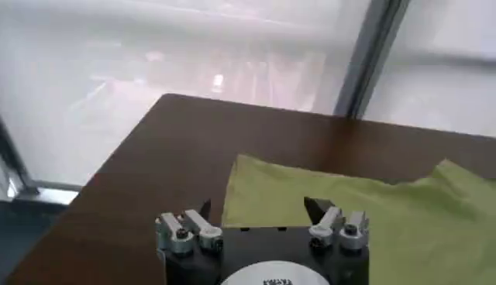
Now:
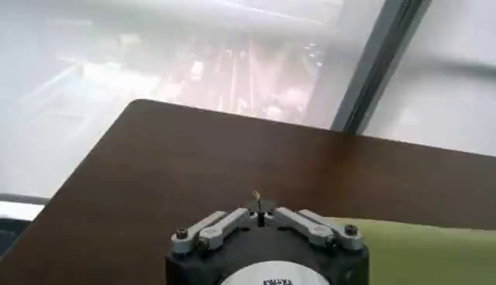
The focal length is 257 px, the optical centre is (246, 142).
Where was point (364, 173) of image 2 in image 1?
[349, 142]
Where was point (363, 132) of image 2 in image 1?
[363, 117]
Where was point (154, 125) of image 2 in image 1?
[183, 110]
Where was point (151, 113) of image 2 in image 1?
[181, 103]
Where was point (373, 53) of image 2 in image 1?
[365, 48]
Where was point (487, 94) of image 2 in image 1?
[476, 79]
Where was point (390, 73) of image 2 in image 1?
[382, 65]
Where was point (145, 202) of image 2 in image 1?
[178, 157]
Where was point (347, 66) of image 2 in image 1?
[343, 61]
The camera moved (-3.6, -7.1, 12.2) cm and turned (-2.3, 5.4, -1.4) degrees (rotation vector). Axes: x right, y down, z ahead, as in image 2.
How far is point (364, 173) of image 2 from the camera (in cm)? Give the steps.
Same point in image 1: (349, 142)
Lens distortion: small
Corrected for the turn = (349, 142) rotated by (2.3, -5.4, 1.4) degrees = (322, 134)
Disparity in x = 322 - 364 = -42 px
Pixels from centre = 322 - 246 = 76 px
Depth = (focal length * move right - pixels from centre * move ahead) / disparity = (257 * (-3.6) - 76 * 12.2) / (-42) = (-925.2 - 927.2) / (-42) = -1852.4 / (-42) = 44.1 cm
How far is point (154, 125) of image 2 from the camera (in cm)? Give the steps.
Same point in image 1: (183, 110)
Lens distortion: small
Corrected for the turn = (183, 110) rotated by (2.3, -5.4, 1.4) degrees = (157, 97)
Disparity in y = 97 - 125 = -28 px
Pixels from centre = 97 - 142 = -45 px
Depth = (focal length * move down - pixels from centre * move ahead) / disparity = (257 * (-7.1) - (-45) * 12.2) / (-28) = (-1824.7 - (-549)) / (-28) = -1275.7 / (-28) = 45.6 cm
